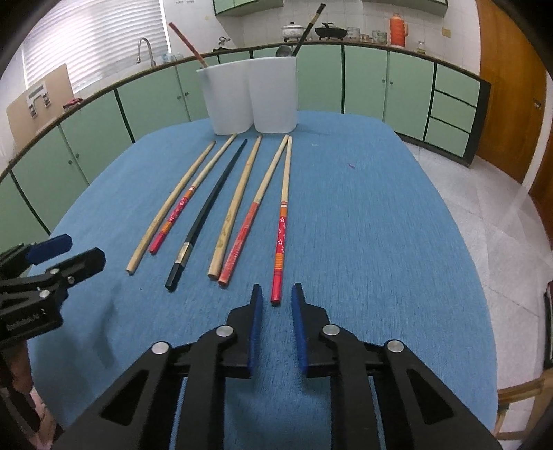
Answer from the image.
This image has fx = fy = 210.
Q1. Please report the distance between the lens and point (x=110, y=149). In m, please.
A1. roughly 0.986 m

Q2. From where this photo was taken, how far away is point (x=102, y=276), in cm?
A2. roughly 14.6 cm

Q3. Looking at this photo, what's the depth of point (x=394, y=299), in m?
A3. roughly 0.115 m

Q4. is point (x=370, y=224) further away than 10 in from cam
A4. nope

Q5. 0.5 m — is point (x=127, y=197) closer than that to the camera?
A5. yep

